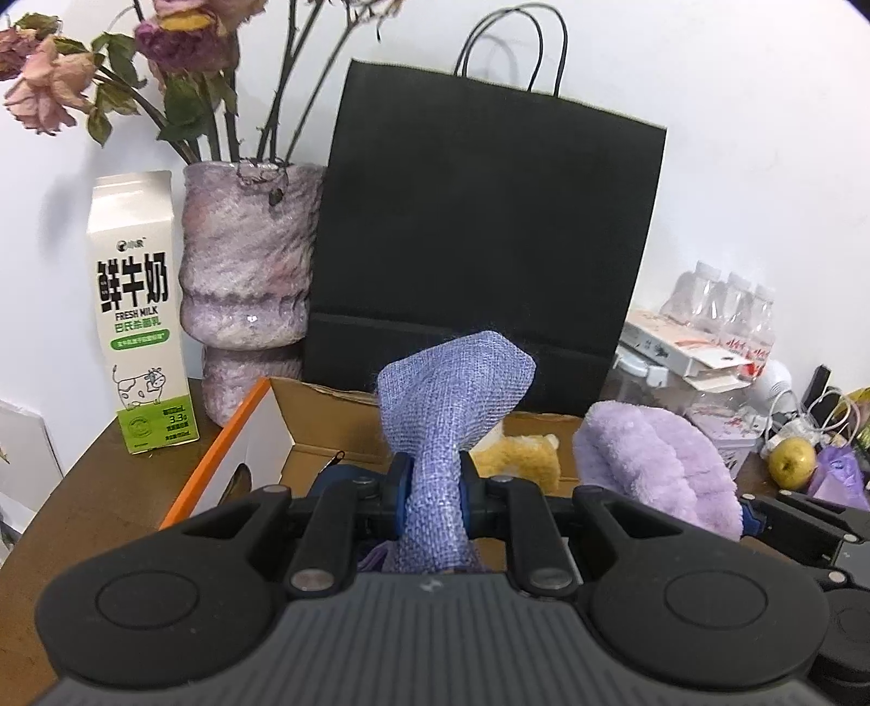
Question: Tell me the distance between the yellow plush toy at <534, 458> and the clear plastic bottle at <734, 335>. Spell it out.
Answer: Thirteen inches.

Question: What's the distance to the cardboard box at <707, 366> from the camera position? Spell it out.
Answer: Eleven inches.

